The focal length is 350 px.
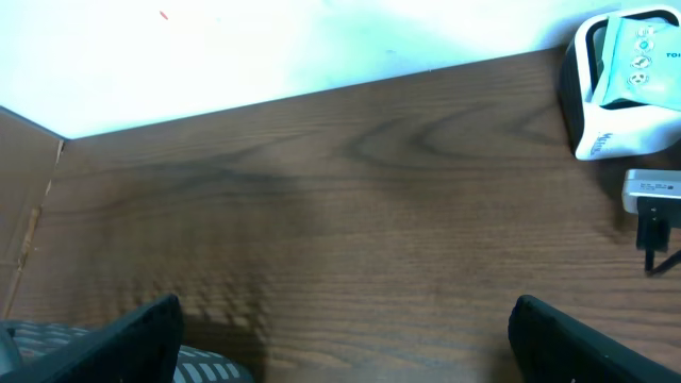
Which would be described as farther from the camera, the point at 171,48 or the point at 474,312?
the point at 171,48

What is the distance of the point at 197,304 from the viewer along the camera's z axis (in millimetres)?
425

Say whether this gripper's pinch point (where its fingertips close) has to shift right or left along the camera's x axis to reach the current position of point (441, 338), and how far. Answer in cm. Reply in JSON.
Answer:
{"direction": "right", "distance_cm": 9.9}

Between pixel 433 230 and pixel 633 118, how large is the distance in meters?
0.21

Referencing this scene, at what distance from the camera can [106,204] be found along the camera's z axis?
0.52 m

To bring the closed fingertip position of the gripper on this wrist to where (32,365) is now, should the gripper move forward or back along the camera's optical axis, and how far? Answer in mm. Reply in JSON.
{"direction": "back", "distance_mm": 35}

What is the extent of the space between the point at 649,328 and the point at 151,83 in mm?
623

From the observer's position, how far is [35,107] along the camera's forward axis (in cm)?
52.1

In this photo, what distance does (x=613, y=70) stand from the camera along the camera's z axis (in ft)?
1.03

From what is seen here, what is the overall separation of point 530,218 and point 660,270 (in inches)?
4.51

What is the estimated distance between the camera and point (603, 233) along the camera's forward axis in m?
0.34

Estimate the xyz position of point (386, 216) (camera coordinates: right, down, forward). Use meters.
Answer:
(0.051, 0.028, 0.402)

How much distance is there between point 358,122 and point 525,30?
0.731 feet

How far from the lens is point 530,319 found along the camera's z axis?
86 mm

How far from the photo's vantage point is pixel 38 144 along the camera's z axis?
56.1 centimetres

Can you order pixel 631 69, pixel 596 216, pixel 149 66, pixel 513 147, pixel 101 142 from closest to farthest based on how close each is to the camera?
pixel 631 69 → pixel 596 216 → pixel 513 147 → pixel 149 66 → pixel 101 142

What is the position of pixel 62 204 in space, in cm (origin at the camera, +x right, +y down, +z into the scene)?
(-45.0, 2.0, 54.9)

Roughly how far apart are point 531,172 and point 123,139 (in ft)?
1.96

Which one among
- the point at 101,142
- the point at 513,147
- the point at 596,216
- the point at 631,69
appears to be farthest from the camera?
the point at 101,142

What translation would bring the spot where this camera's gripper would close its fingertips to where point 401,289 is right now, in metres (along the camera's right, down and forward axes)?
(0.064, 0.071, 0.274)

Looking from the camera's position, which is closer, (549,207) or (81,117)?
(549,207)

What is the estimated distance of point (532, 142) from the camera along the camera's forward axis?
388 mm

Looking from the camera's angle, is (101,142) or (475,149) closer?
(475,149)

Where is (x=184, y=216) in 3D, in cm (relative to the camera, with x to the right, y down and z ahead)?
(-21.9, 3.4, 47.7)

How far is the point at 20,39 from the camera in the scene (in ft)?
1.32

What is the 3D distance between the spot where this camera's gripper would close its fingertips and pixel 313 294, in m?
0.31

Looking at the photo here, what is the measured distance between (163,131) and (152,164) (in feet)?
0.19
